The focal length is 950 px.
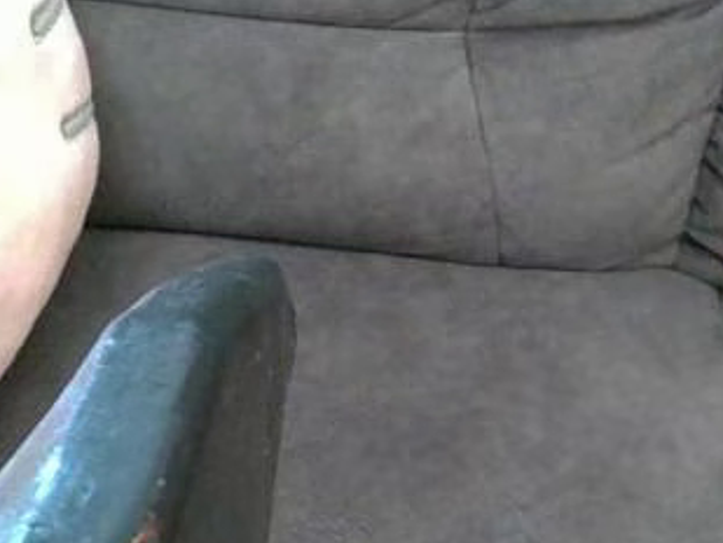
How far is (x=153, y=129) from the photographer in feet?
1.55

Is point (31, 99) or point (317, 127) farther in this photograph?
point (317, 127)

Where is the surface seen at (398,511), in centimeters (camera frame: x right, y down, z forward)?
(1.6, 9.7, 38.0)

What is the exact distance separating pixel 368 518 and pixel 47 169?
19.3 cm

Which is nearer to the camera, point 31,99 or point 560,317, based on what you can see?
point 31,99

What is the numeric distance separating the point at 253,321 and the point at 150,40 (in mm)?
403

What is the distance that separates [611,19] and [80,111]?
25.4cm

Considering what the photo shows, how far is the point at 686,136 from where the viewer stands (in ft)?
1.60

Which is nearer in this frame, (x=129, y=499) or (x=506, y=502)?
(x=129, y=499)

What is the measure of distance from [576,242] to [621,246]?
0.092 ft

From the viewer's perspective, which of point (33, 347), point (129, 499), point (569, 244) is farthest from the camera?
point (569, 244)

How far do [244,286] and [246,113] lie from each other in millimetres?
394

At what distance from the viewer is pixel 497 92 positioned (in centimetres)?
46.7

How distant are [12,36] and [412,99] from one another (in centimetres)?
18.4

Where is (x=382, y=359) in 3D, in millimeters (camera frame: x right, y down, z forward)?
(11, 41, 445)

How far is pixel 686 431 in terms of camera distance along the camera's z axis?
433 millimetres

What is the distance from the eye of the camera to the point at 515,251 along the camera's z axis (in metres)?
0.50

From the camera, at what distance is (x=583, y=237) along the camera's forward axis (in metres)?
0.50

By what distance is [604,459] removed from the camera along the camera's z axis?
1.352 ft

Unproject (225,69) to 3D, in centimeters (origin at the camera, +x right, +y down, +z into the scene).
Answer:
(-6.5, -9.8, 45.8)

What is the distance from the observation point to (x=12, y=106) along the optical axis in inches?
14.73

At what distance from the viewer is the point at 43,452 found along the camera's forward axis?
0.214 feet

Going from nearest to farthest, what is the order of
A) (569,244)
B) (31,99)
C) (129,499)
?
(129,499) → (31,99) → (569,244)
